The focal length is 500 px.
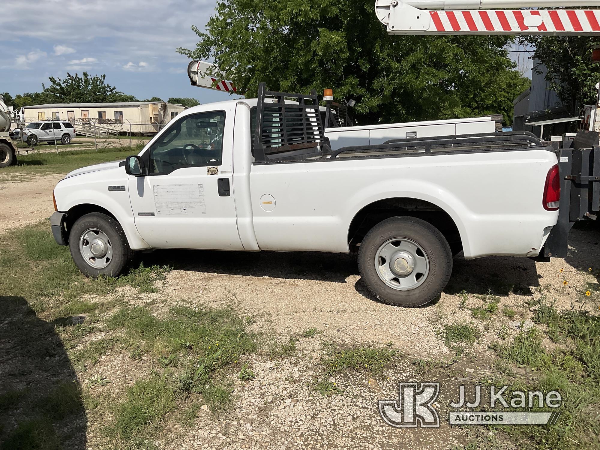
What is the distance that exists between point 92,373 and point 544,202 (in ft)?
12.7

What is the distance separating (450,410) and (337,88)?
32.1ft

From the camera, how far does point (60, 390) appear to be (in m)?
3.55

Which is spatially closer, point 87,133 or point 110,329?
point 110,329

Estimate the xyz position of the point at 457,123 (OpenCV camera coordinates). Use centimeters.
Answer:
(262, -168, 827)

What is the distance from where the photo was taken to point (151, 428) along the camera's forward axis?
10.2ft

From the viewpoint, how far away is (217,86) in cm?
1245

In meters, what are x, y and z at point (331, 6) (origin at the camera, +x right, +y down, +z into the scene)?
(0.71, -4.88, 11.09)

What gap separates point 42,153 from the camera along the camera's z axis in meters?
26.4

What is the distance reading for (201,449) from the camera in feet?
9.68

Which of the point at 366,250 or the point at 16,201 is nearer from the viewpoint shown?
the point at 366,250

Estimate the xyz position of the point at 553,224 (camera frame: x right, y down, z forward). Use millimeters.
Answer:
(2130, -4, 4180)

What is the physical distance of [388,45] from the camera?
11.3m

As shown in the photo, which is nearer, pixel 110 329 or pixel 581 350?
pixel 581 350

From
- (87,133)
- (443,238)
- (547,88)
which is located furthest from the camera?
(87,133)

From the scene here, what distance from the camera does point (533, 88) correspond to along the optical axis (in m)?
30.8

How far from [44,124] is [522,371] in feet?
129

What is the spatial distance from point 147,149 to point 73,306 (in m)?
1.83

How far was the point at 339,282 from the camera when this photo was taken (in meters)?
5.62

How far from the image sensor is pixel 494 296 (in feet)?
16.5

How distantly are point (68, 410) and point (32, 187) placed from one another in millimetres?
13359

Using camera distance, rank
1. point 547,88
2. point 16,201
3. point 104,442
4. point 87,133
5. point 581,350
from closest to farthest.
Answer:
1. point 104,442
2. point 581,350
3. point 16,201
4. point 547,88
5. point 87,133

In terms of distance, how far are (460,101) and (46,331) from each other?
11.7m
